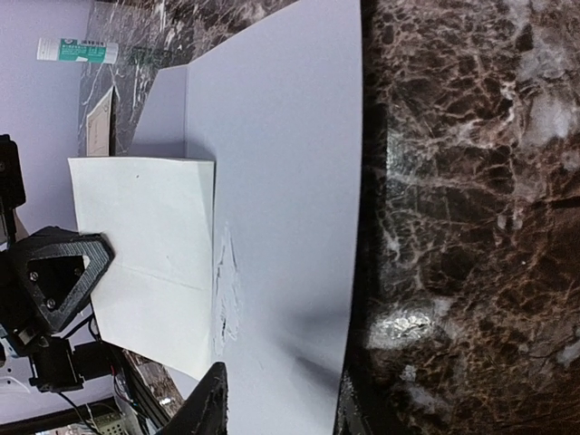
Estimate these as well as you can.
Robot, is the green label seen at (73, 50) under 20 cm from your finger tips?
no
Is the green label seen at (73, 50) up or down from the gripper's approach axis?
up
